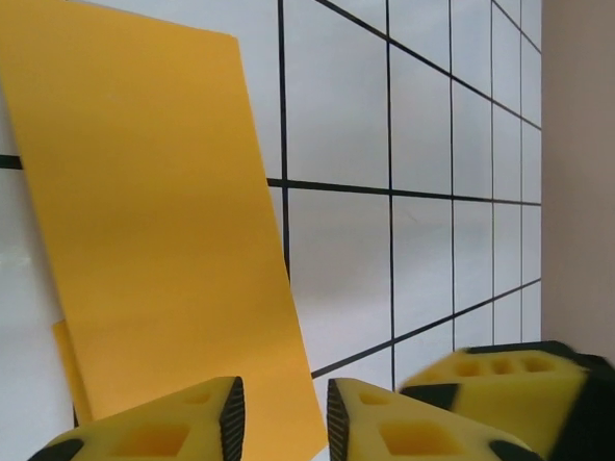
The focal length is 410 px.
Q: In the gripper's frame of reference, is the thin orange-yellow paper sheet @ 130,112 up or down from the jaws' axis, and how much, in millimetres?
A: up 50 millimetres
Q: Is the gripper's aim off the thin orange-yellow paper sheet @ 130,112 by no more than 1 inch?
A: no
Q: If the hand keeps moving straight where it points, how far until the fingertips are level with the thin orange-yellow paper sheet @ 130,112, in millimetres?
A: 83 millimetres
